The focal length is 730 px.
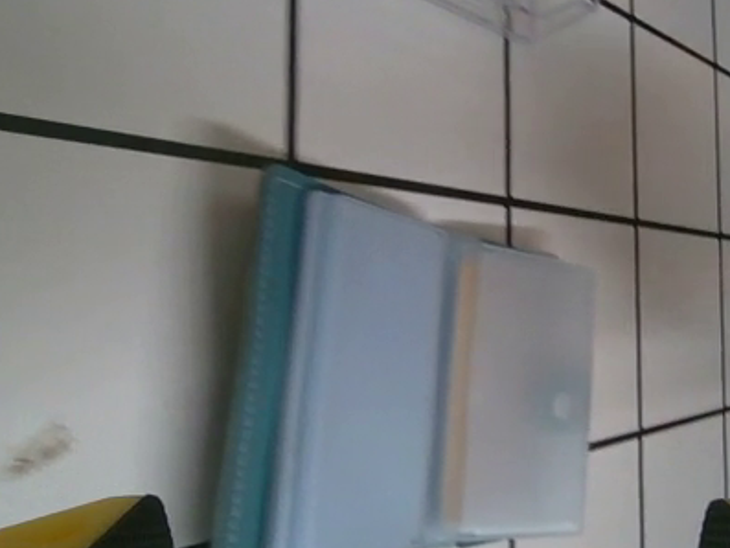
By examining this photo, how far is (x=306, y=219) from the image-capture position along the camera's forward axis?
0.186m

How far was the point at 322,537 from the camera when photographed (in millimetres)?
190

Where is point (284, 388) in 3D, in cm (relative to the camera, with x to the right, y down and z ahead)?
(-2.0, 2.8, 18.1)

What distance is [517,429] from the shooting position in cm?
23.9

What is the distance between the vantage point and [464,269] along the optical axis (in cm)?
23.4

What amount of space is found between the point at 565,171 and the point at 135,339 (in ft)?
0.635

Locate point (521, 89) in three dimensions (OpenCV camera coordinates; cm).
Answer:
(6.1, -7.3, 28.1)

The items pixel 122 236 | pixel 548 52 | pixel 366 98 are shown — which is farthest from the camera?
pixel 548 52

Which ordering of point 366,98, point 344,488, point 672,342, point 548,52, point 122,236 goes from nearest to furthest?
point 122,236
point 344,488
point 366,98
point 548,52
point 672,342

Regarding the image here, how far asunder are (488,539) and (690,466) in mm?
183

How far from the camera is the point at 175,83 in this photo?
185 millimetres

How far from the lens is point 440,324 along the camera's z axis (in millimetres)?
225

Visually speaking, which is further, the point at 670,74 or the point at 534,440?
the point at 670,74

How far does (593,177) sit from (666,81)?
0.096 m

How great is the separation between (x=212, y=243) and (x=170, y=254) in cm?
1.2

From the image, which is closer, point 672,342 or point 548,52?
point 548,52

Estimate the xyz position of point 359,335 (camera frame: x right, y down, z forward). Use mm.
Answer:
(-1, 17, 201)

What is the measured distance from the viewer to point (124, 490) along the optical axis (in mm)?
173

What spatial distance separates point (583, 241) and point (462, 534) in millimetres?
139

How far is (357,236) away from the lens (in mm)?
200

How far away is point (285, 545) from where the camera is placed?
18.1 cm

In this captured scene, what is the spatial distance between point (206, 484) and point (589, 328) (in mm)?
151

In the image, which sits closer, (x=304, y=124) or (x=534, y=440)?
(x=304, y=124)
